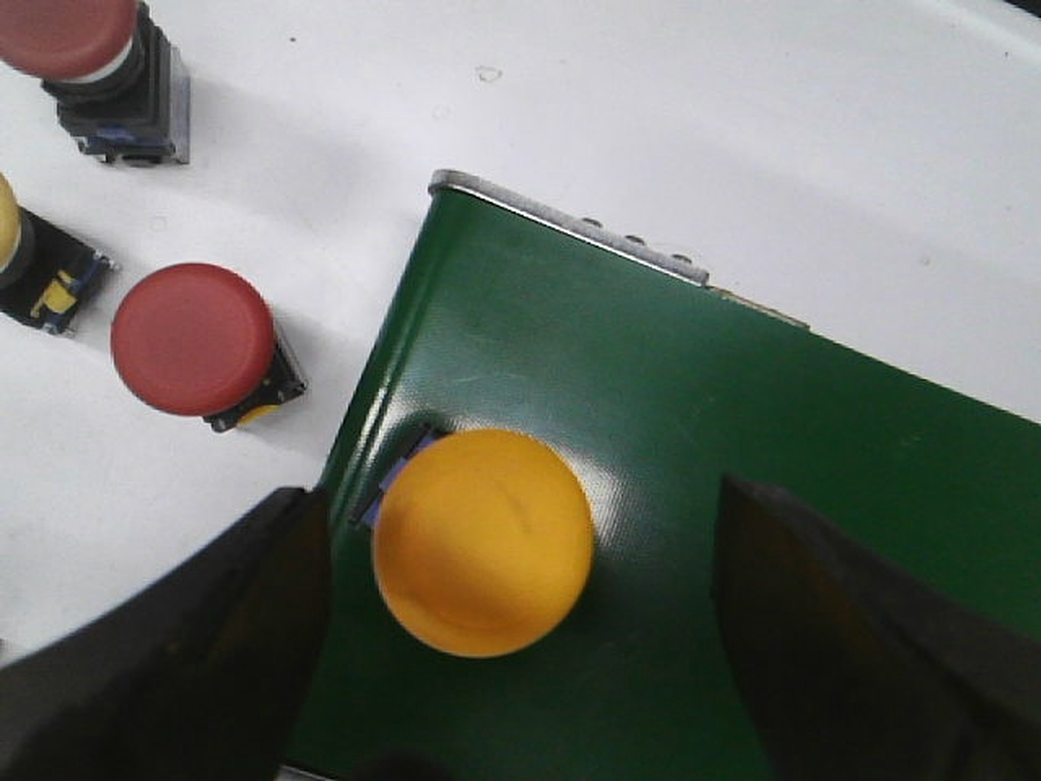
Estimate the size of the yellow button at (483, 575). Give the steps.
True span ≈ 3.8 cm
Endpoints: (483, 428), (483, 658)
Span in the image = 658 - 428 = 230 px
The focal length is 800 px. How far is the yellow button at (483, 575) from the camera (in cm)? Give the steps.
Distance = focal length · true span / span in the image = 800 · 3.8 / 230 = 13.2 cm
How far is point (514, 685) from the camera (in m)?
0.205
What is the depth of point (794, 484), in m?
0.221
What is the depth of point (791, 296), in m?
0.302
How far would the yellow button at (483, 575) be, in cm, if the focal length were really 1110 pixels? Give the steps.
Distance = focal length · true span / span in the image = 1110 · 3.8 / 230 = 18.3 cm
